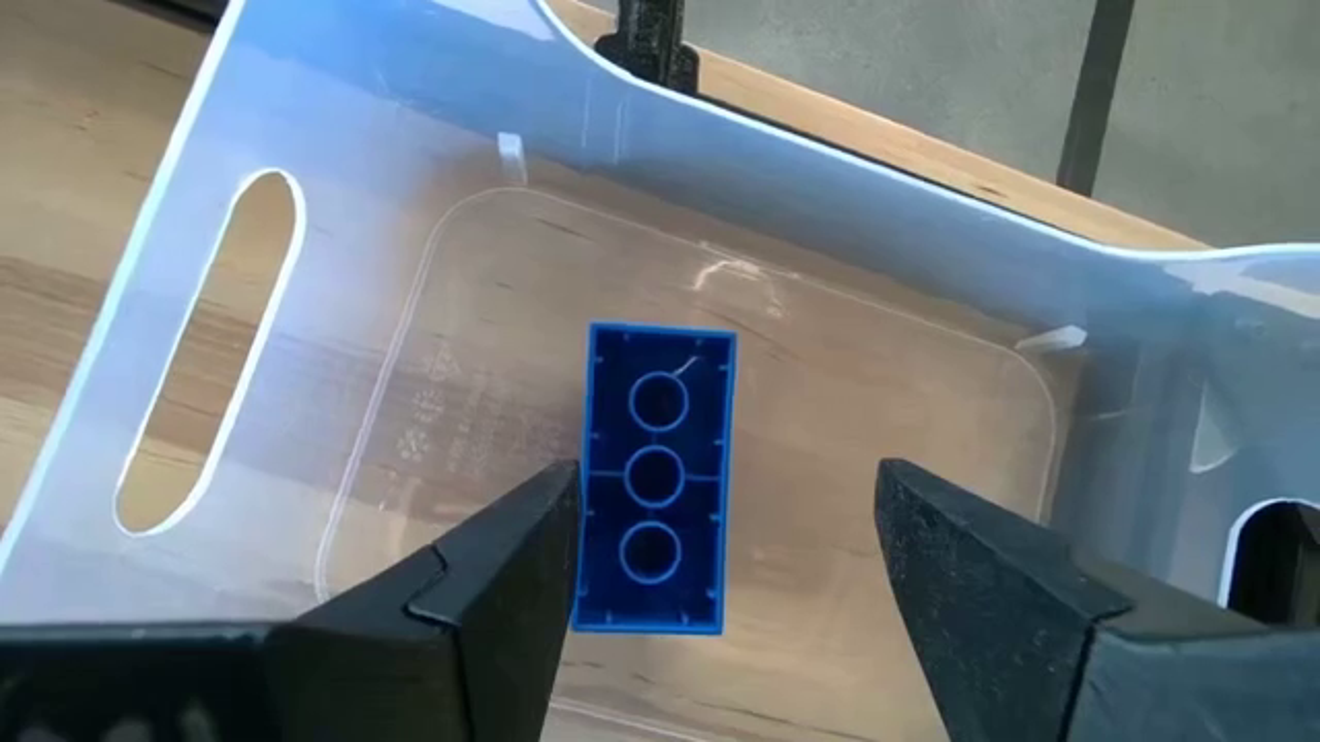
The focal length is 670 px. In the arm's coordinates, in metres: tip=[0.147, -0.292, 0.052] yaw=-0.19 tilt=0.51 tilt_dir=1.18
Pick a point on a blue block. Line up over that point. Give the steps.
Blue block: pixel (656, 425)
Spot straight below the gripper: (701, 484)
Offset right in the image ~ -0.010 m
Offset up in the image ~ 0.012 m
Image right, in the arm's axes = (cos(yaw), sin(yaw)) = (cos(-0.19), sin(-0.19)) = (0.982, -0.189)
Image up, in the arm's axes = (-sin(yaw), cos(yaw)) = (0.189, 0.982)
Move = offset right * image right + offset up * image up = -0.010 * (0.982, -0.189) + 0.012 * (0.189, 0.982) = (-0.008, 0.014) m
Goal = tip + move = (0.147, -0.292) + (-0.008, 0.014) = (0.139, -0.278) m
Length of the move = sqrt((-0.008)**2 + 0.014**2) = 0.016 m
Lined up before moving (within 0.02 m)? 0.016 < 0.02, so yes
